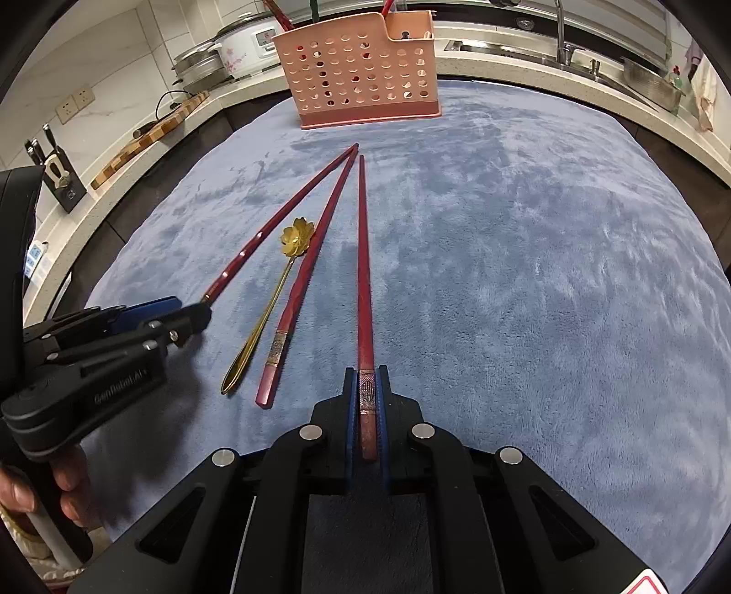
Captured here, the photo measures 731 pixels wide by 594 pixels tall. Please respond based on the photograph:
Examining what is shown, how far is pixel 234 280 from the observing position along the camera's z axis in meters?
0.174

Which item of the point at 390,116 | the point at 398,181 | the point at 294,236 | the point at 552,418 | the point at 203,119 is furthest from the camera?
the point at 203,119

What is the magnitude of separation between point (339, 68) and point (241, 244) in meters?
0.234

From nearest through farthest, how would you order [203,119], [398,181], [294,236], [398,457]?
[398,457] → [294,236] → [398,181] → [203,119]

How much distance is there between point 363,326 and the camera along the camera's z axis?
0.137m

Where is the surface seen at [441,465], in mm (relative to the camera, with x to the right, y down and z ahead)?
(18, 39, 60)

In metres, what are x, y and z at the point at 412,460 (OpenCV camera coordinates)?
(0.012, 0.041, 0.067)

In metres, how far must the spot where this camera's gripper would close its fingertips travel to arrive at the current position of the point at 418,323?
0.037

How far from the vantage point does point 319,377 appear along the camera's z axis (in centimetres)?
12.8

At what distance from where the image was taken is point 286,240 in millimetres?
177

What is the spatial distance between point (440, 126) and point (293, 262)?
21.9 cm

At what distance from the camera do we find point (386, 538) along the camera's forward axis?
0.084 meters

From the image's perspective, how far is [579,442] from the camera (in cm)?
8.7

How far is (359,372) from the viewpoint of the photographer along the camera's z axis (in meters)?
0.123

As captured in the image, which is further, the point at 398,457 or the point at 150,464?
the point at 150,464

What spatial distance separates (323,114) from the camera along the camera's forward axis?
0.965 feet

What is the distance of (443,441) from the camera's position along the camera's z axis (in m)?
0.069

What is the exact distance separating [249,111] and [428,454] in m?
0.796

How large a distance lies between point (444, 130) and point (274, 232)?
0.199 metres

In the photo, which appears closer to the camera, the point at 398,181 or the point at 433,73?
the point at 398,181

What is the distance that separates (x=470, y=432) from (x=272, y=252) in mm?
159

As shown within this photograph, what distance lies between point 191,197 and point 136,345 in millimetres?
260

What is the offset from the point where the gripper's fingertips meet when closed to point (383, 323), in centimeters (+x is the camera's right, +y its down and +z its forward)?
(0.7, -2.9, 0.9)

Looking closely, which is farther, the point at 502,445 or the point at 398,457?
the point at 502,445

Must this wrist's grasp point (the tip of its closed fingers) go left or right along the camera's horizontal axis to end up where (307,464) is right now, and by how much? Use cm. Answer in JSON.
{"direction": "left", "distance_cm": 1.7}

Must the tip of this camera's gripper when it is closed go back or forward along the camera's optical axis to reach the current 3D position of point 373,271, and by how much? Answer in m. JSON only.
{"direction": "forward", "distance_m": 0.028}

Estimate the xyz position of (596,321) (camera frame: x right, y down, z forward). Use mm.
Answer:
(120, 7, 112)
